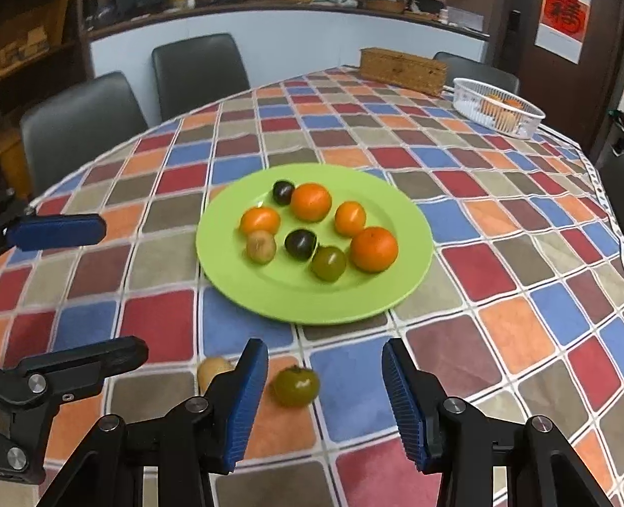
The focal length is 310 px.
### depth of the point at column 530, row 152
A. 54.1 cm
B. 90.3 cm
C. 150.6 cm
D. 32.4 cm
A

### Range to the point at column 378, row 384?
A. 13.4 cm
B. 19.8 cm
B

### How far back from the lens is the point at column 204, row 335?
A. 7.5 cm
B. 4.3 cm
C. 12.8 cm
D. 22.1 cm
D

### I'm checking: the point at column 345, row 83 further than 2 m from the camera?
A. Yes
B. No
B

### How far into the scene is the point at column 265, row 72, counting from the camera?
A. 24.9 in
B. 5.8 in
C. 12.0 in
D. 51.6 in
D

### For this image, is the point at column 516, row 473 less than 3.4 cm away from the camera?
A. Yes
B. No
B

